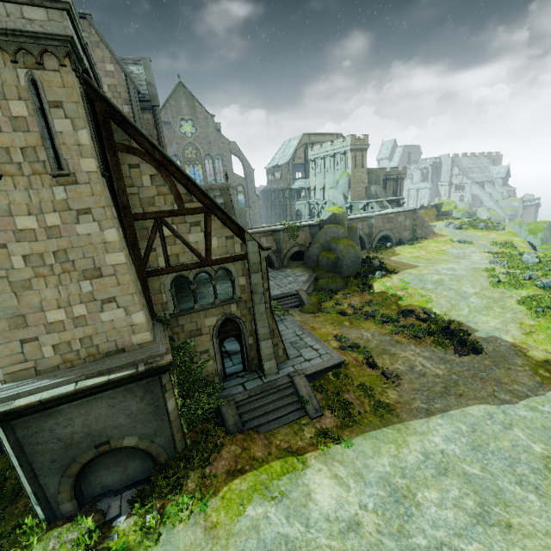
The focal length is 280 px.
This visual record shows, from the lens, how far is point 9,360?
8.37 metres

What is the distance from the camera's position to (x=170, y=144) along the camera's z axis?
181ft

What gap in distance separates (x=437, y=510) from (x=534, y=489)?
360 centimetres

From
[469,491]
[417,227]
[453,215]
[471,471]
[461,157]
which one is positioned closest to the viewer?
[469,491]

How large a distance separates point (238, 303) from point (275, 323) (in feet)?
7.98

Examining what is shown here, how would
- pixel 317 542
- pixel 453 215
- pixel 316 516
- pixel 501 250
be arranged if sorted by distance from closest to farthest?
pixel 317 542
pixel 316 516
pixel 501 250
pixel 453 215

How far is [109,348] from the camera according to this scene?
9.45 metres

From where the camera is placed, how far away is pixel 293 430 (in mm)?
12648

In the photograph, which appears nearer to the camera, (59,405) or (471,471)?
(59,405)

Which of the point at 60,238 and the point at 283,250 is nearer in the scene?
the point at 60,238

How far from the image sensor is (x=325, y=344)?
56.4ft

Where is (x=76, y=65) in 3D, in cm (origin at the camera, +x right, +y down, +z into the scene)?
(-587, -618, 812)

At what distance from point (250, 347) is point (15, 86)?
1293 centimetres

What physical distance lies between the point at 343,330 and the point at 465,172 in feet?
246

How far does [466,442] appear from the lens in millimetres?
11453

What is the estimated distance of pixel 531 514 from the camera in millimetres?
8844

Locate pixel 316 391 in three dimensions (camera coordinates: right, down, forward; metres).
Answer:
(2.16, 6.11, 14.53)

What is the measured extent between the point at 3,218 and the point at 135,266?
167 inches

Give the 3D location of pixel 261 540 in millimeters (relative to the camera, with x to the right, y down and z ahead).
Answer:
(-438, 8168, 8500)

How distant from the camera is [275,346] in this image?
15.4 m

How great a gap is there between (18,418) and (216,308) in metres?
7.62

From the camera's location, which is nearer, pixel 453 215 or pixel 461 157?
pixel 453 215

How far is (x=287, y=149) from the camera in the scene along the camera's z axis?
216 feet
